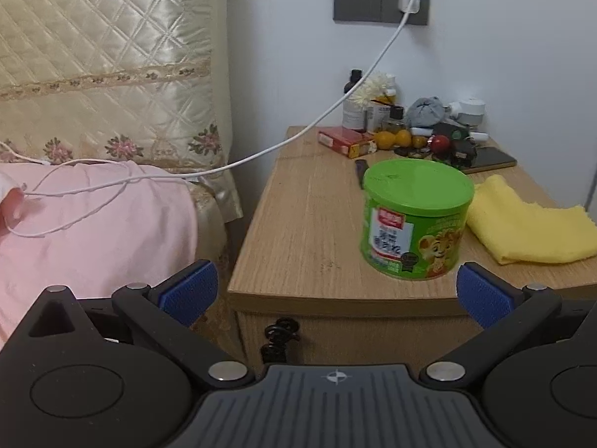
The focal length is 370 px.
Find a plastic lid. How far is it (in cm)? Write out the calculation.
Pixel: (418, 184)
Endpoints: (364, 182), (473, 192)
Span in the image = √((473 − 364)² + (192 − 182)²) = 109 px
Physical span ≈ 9.8 cm
Depth = focal length × physical span ÷ span in the image = 370 × 9.8 ÷ 109 = 33.3 cm
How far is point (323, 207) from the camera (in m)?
0.430
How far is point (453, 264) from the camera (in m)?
0.332
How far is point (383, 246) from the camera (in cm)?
31.8
